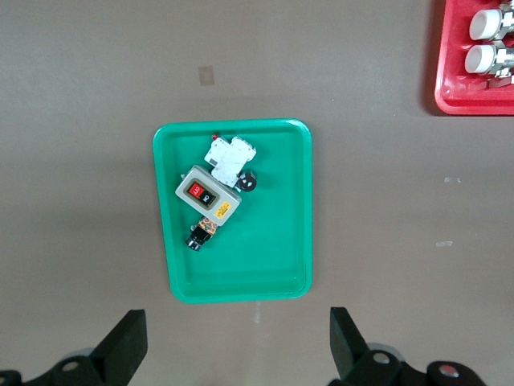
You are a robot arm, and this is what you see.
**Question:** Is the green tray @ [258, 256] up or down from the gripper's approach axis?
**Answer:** down

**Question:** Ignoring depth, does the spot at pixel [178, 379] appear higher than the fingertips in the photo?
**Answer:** no

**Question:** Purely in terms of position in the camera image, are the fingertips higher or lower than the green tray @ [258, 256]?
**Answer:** lower

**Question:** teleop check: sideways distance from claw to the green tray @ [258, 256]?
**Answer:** 0.3 inches right

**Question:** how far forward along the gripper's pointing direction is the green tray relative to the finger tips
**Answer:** 16.9 inches

